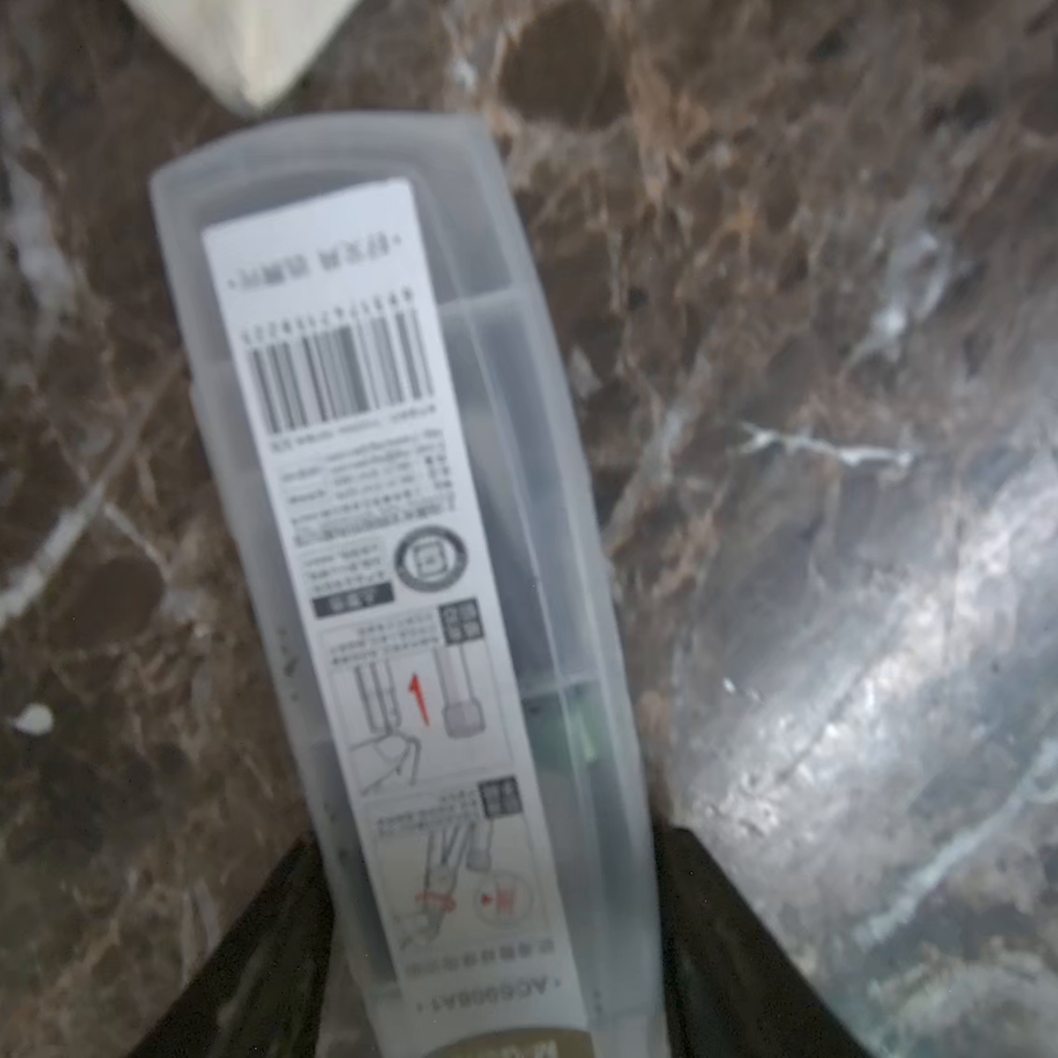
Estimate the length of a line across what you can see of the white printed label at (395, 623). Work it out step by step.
Real size ≈ 2.5 cm
Opposite edges: (309, 643), (497, 601)
Size in the image = √((497 - 309)² + (643 - 601)²) = 193 px
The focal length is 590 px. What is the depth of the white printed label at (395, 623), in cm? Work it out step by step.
Distance from the camera = focal length · real size / size in the image = 590 · 2.5 / 193 = 7.6 cm
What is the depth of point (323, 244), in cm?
7.3
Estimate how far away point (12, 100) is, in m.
0.082
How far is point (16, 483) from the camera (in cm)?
9.0
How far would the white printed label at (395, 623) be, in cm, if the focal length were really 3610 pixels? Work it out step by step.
Distance from the camera = focal length · real size / size in the image = 3610 · 2.5 / 193 = 46.8 cm
